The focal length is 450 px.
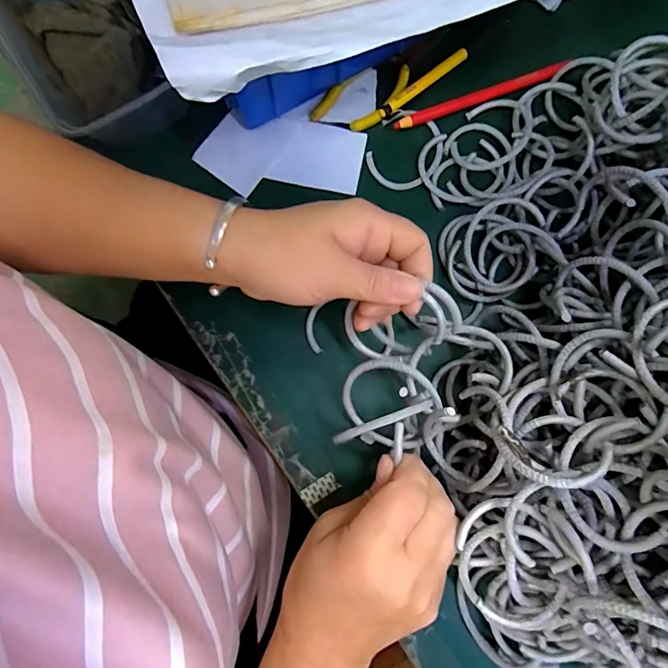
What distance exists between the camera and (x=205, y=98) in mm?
253

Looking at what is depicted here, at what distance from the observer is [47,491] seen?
0.573 feet

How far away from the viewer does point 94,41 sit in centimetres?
30.9

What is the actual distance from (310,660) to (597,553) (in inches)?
6.28

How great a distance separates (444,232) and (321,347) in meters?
0.129

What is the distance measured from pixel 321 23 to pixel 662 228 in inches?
8.77

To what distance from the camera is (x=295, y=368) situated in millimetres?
337

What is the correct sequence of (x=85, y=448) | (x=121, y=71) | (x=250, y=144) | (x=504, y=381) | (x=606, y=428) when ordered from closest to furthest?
1. (x=85, y=448)
2. (x=606, y=428)
3. (x=504, y=381)
4. (x=121, y=71)
5. (x=250, y=144)

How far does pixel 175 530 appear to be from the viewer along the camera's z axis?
0.225 m

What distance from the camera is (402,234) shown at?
24.1 cm

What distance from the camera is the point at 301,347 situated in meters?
0.338

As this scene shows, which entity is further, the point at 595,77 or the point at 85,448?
the point at 595,77

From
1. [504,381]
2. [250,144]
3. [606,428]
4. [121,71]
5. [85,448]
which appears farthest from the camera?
[250,144]

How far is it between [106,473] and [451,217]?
285 mm

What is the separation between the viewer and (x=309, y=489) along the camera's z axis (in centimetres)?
32.5

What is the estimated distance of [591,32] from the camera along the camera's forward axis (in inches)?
15.22

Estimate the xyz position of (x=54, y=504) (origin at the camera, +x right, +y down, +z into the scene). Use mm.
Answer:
(-107, 65, 175)

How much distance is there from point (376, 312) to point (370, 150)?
0.165m

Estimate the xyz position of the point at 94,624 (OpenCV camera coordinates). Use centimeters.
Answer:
(-8.7, 10.5, 16.7)

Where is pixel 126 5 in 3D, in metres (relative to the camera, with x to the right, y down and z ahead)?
(-0.145, -0.229, 0.316)

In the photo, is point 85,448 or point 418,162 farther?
point 418,162

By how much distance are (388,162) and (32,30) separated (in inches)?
10.54

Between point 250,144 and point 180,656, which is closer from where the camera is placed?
point 180,656
